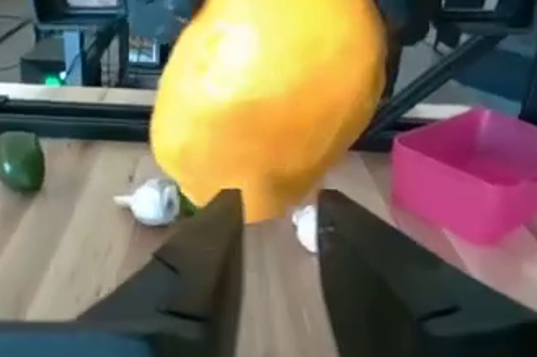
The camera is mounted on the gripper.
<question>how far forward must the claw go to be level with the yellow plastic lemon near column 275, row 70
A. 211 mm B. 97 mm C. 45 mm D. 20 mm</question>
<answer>D</answer>
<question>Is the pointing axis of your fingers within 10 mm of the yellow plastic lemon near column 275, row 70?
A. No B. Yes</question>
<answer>A</answer>
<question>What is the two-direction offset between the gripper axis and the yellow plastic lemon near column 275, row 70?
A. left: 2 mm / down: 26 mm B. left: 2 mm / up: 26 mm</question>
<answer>B</answer>
